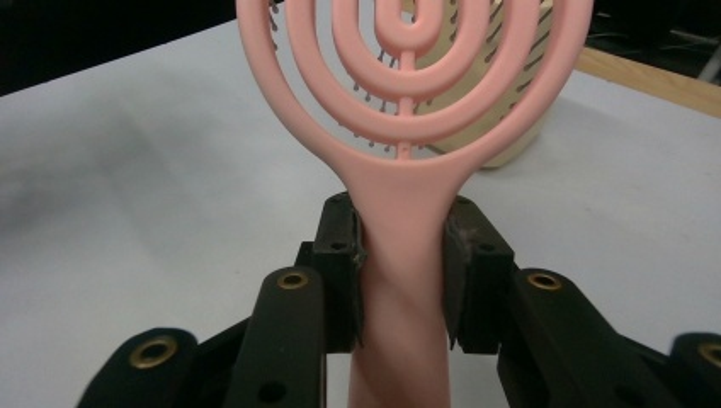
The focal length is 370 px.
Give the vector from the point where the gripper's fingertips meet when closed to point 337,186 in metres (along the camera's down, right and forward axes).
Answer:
(-0.019, -0.024, 0.144)

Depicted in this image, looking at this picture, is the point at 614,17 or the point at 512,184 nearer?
the point at 512,184

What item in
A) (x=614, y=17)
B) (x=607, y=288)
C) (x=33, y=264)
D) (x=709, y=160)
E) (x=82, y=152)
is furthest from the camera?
(x=614, y=17)

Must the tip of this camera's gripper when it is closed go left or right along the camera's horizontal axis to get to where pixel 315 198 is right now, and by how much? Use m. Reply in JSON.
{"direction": "left", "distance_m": 0.039}

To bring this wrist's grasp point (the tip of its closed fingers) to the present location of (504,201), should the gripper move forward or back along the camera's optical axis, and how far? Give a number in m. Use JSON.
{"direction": "forward", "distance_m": 0.125}

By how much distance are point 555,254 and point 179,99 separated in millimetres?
336

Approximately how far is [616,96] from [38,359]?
1.421 feet

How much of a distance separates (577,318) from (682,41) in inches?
80.00

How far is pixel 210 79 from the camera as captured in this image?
1.210 feet

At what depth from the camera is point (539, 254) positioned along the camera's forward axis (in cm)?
20.9

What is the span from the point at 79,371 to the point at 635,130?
38.6 centimetres

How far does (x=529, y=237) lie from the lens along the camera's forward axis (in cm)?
21.7

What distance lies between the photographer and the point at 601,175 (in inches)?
9.76

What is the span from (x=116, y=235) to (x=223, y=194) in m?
0.07

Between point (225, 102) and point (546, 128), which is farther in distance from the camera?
point (225, 102)

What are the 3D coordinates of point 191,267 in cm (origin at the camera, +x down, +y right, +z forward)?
(3.8, -9.9, 21.7)

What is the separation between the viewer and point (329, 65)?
0.38 m

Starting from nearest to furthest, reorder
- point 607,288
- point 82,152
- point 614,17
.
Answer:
1. point 607,288
2. point 82,152
3. point 614,17

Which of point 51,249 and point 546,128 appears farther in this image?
point 546,128

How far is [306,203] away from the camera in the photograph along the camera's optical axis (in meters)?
0.25

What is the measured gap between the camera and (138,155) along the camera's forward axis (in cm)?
29.2

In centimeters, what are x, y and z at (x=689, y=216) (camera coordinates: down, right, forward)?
(0.8, 19.8, 22.1)

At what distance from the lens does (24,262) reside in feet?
0.74

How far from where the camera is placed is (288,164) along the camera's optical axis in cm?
27.4

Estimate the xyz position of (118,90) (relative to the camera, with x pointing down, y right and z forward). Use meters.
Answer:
(-0.112, -0.240, 0.364)

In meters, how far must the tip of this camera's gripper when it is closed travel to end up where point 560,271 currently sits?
0.14

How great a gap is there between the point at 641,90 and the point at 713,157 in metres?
0.12
